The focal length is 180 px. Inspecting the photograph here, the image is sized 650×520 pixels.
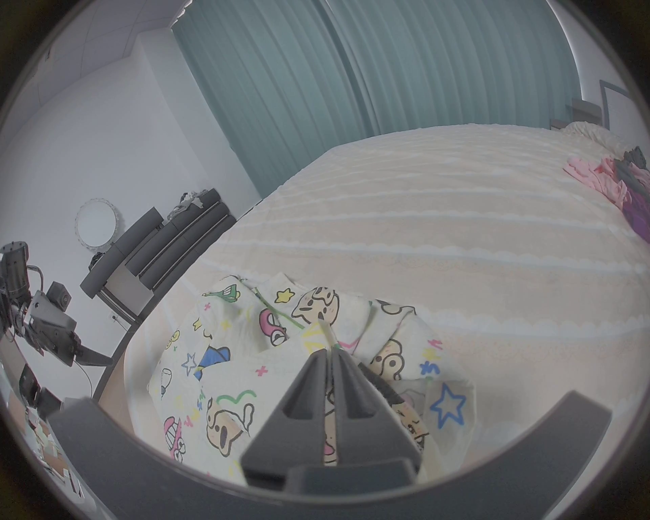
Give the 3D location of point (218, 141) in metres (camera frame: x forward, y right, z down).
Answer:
(1.571, -1.210, -1.356)

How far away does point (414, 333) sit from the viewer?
10.8cm

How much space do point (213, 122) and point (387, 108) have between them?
72.61 inches

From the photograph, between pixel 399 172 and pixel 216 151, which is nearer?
pixel 399 172

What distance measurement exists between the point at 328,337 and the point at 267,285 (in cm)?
13.0

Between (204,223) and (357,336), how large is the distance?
6.560ft

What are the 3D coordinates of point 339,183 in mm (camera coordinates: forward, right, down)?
(437, 39, -201)

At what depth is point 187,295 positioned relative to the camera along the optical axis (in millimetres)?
322

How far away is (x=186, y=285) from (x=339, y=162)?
2.193 ft

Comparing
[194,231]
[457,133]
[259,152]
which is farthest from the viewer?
[259,152]

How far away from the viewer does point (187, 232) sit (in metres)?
1.443

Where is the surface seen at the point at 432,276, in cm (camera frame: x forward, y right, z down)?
(15.2, 10.4, 1.5)

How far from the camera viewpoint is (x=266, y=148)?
1.642 meters

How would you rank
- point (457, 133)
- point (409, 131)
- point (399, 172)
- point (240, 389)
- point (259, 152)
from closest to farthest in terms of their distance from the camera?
1. point (240, 389)
2. point (399, 172)
3. point (457, 133)
4. point (409, 131)
5. point (259, 152)

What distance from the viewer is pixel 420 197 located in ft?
0.837

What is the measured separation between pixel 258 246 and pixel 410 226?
0.902ft

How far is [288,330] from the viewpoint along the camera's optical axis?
0.469 feet

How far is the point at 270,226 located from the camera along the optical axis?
396 mm

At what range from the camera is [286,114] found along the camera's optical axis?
4.253 ft

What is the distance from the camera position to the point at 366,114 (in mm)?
1071

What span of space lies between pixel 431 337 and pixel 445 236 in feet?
0.425

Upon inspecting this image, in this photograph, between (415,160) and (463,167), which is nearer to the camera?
(463,167)

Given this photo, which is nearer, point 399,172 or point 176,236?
point 399,172
